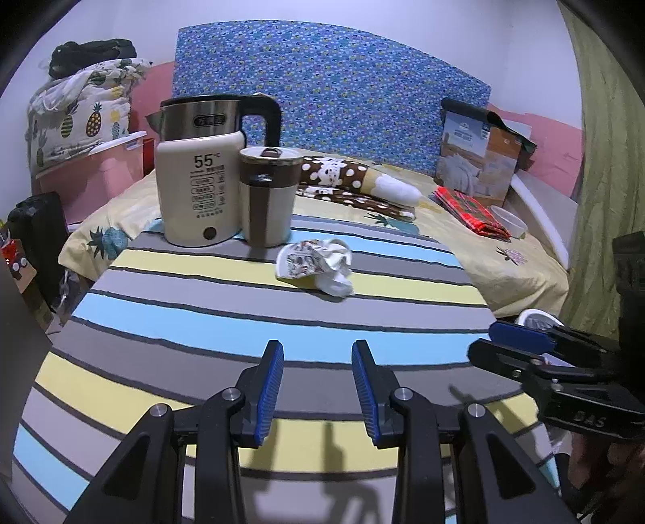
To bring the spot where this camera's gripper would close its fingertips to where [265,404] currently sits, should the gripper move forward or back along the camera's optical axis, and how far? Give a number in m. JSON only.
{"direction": "back", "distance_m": 0.051}

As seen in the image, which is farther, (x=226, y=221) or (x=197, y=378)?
(x=226, y=221)

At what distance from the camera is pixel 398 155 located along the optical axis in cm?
132.2

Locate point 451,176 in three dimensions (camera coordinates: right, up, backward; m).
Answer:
(0.772, 0.622, -1.211)

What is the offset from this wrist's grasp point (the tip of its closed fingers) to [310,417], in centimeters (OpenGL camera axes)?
(-0.7, -7.4, -4.9)

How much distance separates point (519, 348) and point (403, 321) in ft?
0.499

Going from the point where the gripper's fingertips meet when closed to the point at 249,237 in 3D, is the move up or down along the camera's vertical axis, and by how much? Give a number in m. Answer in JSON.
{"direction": "up", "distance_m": 0.092}

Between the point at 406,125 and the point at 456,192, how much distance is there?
56.2 cm

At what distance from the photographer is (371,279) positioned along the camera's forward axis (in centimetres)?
33.8

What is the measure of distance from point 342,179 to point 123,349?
71.6 cm

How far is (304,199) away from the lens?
728 millimetres

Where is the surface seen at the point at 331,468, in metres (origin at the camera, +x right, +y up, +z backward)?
(0.009, -0.139, -0.146)

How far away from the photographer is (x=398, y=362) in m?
0.235

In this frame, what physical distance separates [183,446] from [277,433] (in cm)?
11.8

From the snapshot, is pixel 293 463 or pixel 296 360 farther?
pixel 296 360

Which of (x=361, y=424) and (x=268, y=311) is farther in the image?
(x=268, y=311)

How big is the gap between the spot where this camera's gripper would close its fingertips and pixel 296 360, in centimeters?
10.1

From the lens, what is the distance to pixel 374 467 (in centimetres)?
14.9

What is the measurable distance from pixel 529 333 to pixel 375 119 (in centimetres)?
143.5

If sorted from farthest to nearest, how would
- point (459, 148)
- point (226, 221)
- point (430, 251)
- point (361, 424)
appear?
1. point (459, 148)
2. point (430, 251)
3. point (226, 221)
4. point (361, 424)

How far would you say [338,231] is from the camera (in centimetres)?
42.9

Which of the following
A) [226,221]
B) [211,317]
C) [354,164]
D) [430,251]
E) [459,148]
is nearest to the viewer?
[211,317]

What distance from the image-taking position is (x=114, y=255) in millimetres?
456

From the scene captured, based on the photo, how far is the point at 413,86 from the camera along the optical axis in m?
1.032

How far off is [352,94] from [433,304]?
4.303 feet

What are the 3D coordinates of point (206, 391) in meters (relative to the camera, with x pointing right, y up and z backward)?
(-0.095, -0.092, -0.178)

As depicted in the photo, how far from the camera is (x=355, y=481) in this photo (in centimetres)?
13.9
